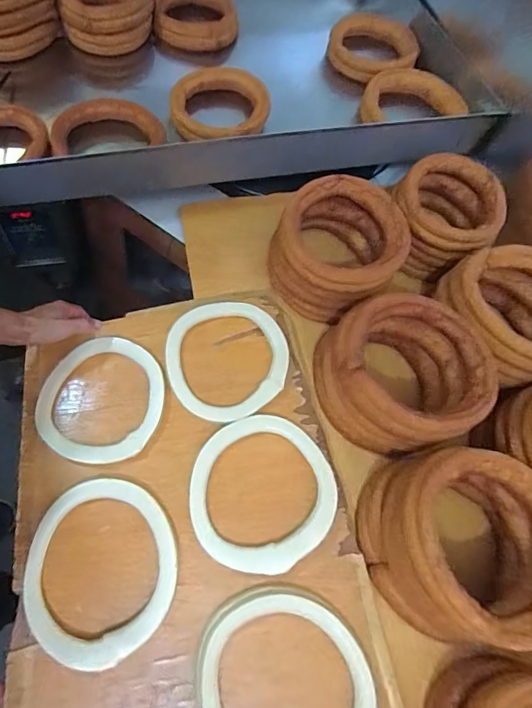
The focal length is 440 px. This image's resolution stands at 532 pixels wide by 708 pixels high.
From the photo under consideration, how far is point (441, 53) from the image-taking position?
3.472 feet

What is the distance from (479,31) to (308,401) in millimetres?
995

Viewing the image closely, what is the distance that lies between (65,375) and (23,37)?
688mm

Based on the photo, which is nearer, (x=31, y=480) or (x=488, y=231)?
(x=31, y=480)

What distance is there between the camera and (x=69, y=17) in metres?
0.766

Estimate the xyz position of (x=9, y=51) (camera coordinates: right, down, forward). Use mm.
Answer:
(-529, -623, 746)

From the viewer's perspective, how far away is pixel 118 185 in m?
0.697

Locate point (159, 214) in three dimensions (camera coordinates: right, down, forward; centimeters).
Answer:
(-20.9, -27.7, 81.3)

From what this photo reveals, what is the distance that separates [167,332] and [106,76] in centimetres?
68.1

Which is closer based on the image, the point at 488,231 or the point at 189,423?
the point at 189,423

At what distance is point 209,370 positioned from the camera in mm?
733

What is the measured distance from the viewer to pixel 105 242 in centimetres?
100.8

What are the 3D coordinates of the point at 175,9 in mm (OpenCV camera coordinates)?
(-230, -908, 989)

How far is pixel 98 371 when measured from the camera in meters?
0.709

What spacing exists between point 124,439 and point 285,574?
0.278 m

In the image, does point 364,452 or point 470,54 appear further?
point 470,54

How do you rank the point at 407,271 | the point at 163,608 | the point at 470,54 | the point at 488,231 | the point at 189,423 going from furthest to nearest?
the point at 470,54, the point at 407,271, the point at 488,231, the point at 189,423, the point at 163,608

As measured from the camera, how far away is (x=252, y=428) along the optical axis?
70.5 centimetres

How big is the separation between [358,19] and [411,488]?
1.004m

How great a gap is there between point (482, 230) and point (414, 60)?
465 mm

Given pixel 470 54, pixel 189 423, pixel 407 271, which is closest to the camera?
pixel 189 423

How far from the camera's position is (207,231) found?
839 mm

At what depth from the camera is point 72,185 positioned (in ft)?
2.184
